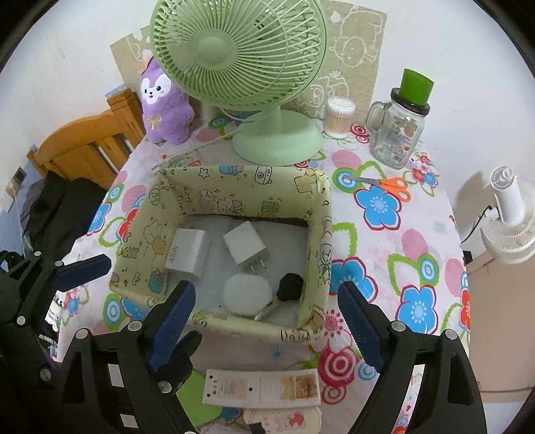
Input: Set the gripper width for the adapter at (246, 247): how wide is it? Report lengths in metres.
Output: 0.038 metres
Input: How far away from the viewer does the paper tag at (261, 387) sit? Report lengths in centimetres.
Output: 16.2 centimetres
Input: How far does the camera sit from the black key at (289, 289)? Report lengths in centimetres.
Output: 21.7 centimetres
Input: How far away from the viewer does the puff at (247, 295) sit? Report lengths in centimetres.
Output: 21.0 centimetres
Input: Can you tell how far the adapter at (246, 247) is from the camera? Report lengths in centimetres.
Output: 23.1 centimetres
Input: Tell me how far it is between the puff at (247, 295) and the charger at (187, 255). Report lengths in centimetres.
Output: 8.5 centimetres
